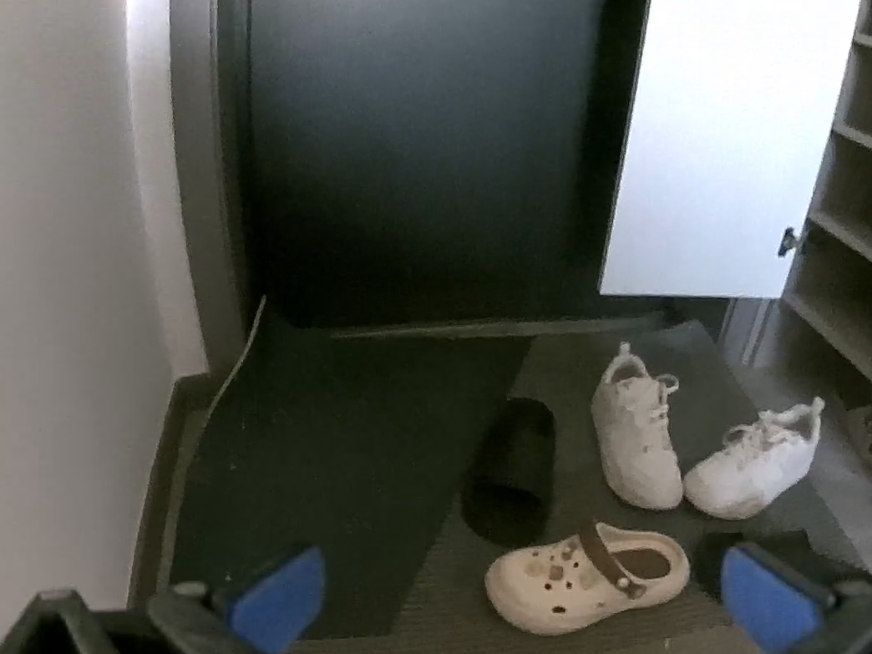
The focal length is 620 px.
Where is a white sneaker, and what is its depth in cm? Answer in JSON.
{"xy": [628, 407], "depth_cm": 92.1}
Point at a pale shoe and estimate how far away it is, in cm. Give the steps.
Position in the image: (559, 588)
Endpoints: (575, 535), (601, 619)
Apparent size = √((601 - 575)² + (619 - 535)²) = 88 px
True size ≈ 10.4 cm
Depth = focal length · true size / apparent size = 620 · 10.4 / 88 = 73.3 cm
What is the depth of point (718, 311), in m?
1.19
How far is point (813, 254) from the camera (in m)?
1.06
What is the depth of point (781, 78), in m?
0.84
